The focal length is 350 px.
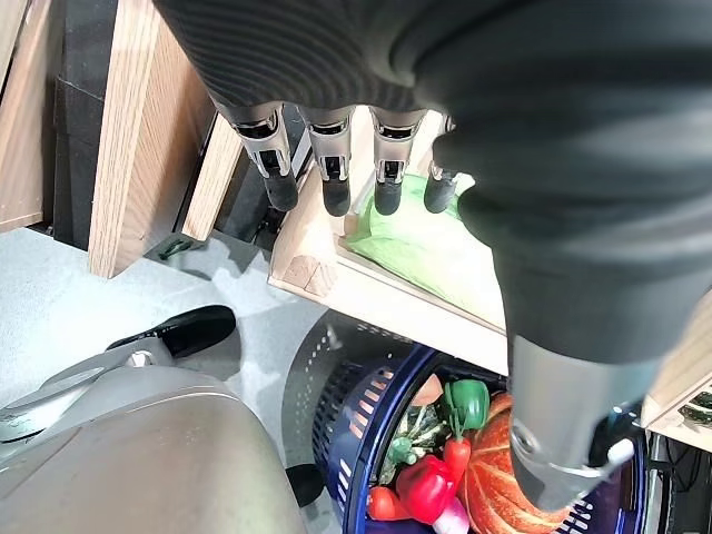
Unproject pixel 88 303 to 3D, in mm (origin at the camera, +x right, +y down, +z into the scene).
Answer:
(-439, 25, 558)

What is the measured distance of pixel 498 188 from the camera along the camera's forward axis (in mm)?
52

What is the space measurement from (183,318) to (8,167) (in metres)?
0.434

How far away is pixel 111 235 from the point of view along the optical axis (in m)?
0.199

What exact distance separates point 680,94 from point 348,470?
421 millimetres

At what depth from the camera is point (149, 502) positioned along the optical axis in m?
0.134

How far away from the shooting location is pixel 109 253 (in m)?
0.207

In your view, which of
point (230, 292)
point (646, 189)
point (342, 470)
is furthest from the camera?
point (230, 292)

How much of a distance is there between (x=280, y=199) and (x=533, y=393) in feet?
0.434

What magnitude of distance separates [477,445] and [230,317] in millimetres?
463

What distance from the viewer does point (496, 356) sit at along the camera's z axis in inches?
12.28

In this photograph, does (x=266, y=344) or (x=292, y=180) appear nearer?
(x=292, y=180)

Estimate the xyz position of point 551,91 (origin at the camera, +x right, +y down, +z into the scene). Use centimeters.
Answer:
(2.2, -2.3, 4.0)

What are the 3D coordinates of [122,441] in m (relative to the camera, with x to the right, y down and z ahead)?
(-0.117, 0.075, 0.171)

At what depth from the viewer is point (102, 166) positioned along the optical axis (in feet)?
0.574

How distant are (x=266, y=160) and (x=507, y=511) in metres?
0.560

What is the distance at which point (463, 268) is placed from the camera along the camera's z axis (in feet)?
0.963

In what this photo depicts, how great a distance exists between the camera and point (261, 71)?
70 millimetres

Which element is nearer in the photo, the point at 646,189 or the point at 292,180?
the point at 646,189

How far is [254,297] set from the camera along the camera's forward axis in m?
0.652

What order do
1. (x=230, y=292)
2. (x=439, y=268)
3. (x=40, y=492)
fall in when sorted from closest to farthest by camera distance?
(x=40, y=492) → (x=439, y=268) → (x=230, y=292)

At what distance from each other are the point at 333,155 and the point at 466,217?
0.096 meters

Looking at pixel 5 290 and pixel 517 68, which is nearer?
pixel 517 68
